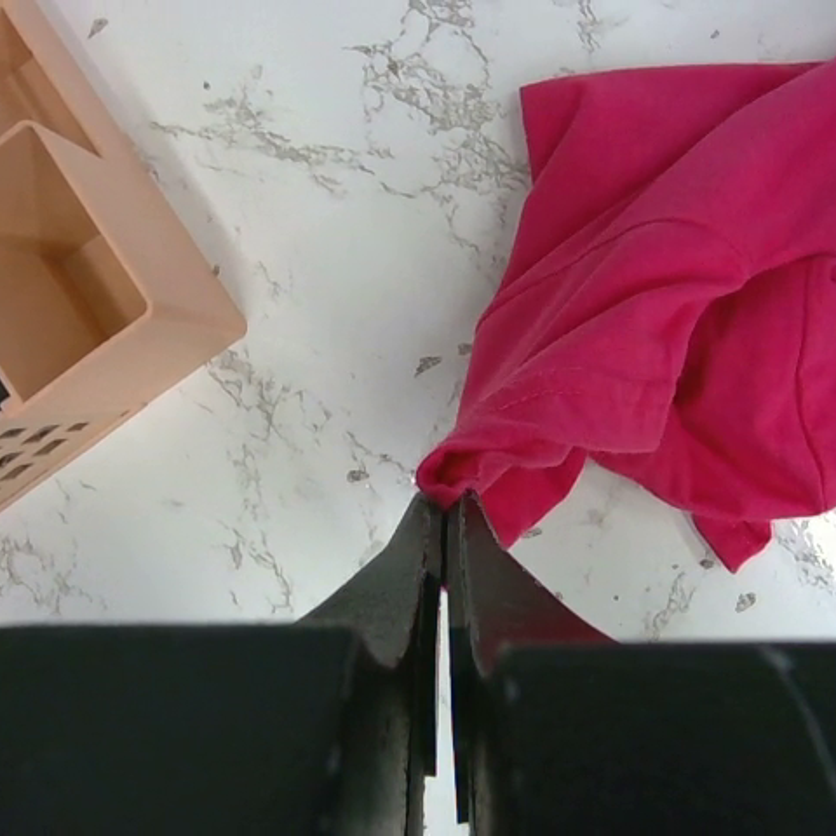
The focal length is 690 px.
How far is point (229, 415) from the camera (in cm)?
33.1
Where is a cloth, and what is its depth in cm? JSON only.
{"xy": [748, 239], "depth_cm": 21.9}
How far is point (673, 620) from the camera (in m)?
0.317
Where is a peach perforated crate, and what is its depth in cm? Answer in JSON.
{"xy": [23, 199], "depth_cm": 27.3}
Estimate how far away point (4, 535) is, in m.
0.344
